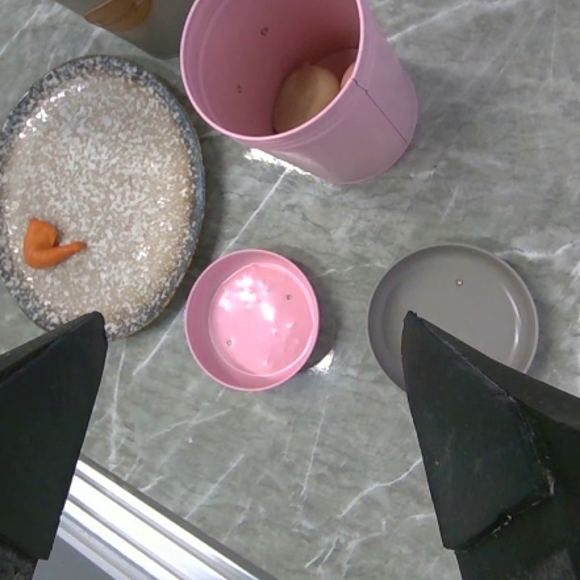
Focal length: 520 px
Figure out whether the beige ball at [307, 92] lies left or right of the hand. right
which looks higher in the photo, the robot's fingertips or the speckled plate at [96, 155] the speckled plate at [96, 155]
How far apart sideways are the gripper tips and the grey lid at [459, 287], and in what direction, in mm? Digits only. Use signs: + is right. 141
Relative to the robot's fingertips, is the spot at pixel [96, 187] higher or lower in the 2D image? higher
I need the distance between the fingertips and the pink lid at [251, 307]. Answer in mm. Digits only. 285
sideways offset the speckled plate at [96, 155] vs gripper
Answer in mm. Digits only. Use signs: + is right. -166
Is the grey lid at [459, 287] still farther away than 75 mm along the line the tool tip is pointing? yep
